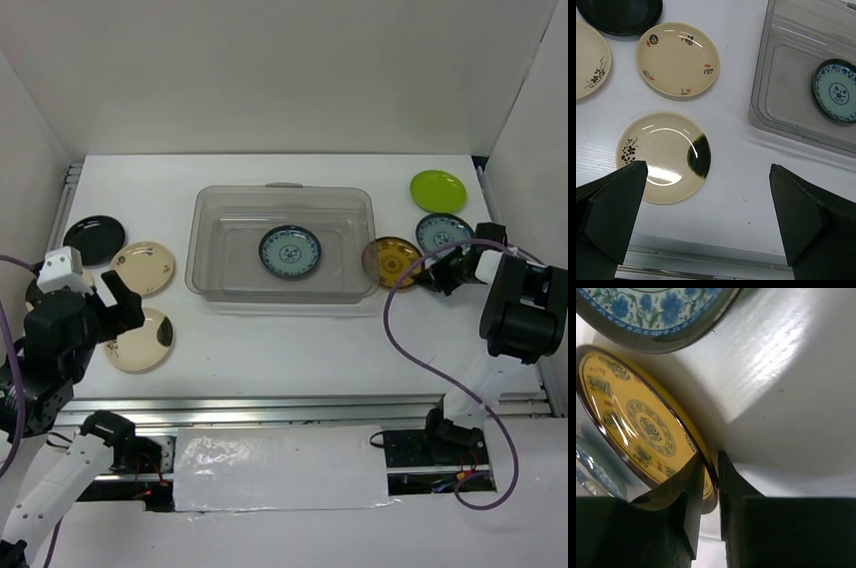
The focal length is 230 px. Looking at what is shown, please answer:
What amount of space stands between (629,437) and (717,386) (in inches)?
5.41

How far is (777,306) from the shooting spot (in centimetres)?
7.3

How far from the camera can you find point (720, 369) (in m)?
0.105

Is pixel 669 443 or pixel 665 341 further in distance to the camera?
pixel 669 443

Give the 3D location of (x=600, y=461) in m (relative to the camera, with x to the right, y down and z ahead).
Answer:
(-0.146, 0.042, 0.296)

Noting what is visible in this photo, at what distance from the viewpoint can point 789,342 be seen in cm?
7.8

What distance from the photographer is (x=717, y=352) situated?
100 mm

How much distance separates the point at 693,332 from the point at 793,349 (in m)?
0.037

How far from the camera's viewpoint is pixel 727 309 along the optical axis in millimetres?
80

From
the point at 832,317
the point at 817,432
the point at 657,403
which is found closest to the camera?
the point at 832,317

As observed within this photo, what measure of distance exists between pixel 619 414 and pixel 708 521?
0.138 metres

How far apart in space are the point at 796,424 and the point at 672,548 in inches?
2.59

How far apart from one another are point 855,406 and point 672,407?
9.0 cm

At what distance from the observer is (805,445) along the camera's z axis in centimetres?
10.0

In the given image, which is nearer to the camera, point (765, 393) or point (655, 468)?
point (765, 393)

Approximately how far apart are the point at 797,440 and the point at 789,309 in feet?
0.174

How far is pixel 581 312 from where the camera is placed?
0.385ft

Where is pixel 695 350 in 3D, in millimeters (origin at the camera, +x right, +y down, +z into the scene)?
(-10, -36, 108)

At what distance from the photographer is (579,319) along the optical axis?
160 millimetres

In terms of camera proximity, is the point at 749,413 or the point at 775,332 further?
the point at 749,413

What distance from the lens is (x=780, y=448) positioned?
0.110 metres

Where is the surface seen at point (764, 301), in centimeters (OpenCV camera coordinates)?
(1.6, -4.1, 7.5)

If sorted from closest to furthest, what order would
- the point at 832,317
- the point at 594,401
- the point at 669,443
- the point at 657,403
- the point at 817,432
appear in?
the point at 832,317 < the point at 817,432 < the point at 657,403 < the point at 669,443 < the point at 594,401
